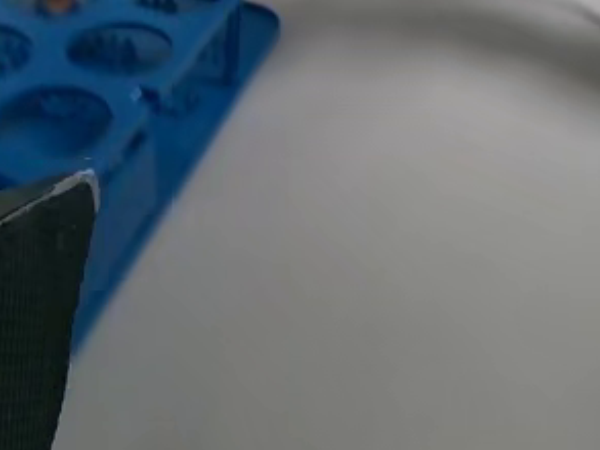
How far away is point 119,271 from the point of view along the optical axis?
0.705 feet

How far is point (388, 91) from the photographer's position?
285mm

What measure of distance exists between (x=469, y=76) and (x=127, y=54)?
134mm

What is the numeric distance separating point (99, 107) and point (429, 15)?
0.564 ft

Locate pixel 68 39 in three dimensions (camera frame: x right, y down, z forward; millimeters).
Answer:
(-63, -51, 216)

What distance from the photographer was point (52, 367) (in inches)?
3.43

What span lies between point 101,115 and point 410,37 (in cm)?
15.3

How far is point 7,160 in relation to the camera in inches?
7.05

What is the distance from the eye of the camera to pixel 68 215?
0.092m

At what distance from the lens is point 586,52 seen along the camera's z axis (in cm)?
31.3

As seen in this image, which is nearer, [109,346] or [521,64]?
[109,346]

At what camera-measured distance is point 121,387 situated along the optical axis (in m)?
0.191

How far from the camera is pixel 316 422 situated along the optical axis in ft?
0.619

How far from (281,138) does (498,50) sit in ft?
0.342

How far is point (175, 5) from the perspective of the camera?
0.801 ft

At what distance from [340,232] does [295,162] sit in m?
0.032

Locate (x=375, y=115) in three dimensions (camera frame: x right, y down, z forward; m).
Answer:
(0.026, -0.038, 0.273)

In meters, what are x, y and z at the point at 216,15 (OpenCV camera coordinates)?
(-0.025, -0.063, 0.234)

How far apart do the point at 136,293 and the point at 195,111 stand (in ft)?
0.248

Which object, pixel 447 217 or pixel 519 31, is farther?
pixel 519 31
